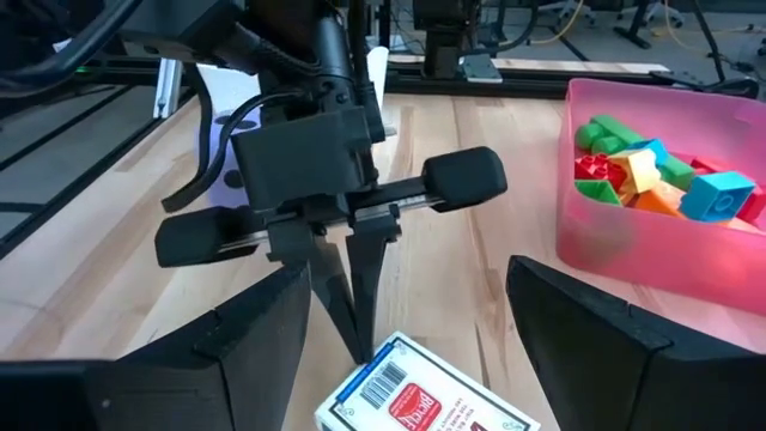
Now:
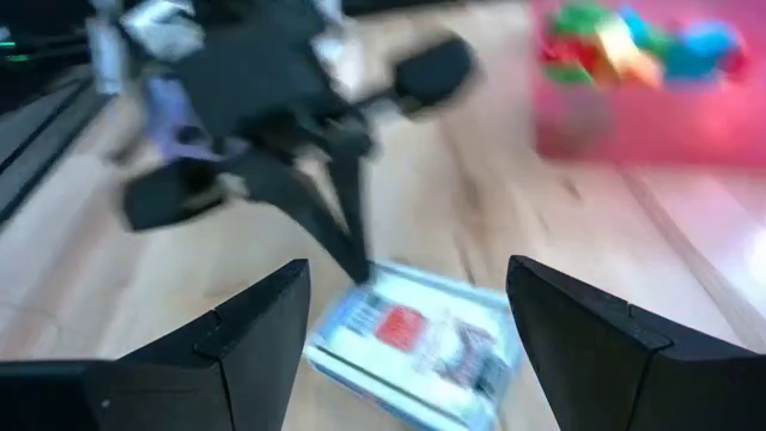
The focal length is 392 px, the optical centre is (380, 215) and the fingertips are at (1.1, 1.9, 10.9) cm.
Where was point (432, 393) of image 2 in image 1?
out of view
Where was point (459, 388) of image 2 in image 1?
out of view
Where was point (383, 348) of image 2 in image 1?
[394, 424]
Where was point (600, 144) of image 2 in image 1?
[618, 260]
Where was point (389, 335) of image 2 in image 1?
[401, 412]
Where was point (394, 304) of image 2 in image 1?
[408, 379]
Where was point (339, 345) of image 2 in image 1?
[352, 413]
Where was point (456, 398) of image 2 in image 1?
out of view
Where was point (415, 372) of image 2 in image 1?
out of view
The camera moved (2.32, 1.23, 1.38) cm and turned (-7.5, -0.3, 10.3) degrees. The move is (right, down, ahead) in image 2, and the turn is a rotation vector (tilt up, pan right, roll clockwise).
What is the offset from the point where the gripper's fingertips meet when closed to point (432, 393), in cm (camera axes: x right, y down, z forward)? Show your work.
Match in image 1: out of view, so can't triangulate
Depth by eye ≈ 17.6 cm
Right of the camera = (x - centre x) × depth / focal length = (432 - 380) × 17.6 / 392 = 2.3 cm
Down from the camera = (y - centre y) × depth / focal length = (393 - 215) × 17.6 / 392 = 8.0 cm
Offset = (right, down, depth) - fingertips = (2.3, 8.0, 17.6) - (1.1, 1.9, 10.9) = (1.2, 6.1, 6.7) cm
Between the fingers? no
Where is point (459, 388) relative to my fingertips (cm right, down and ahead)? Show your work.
Match in image 1: out of view, so can't triangulate
Depth by eye ≈ 17.5 cm
Right of the camera = (x - centre x) × depth / focal length = (459 - 380) × 17.5 / 392 = 3.5 cm
Down from the camera = (y - centre y) × depth / focal length = (388 - 215) × 17.5 / 392 = 7.7 cm
Offset = (right, down, depth) - fingertips = (3.5, 7.7, 17.5) - (1.1, 1.9, 10.9) = (2.4, 5.8, 6.6) cm
Between the fingers? no
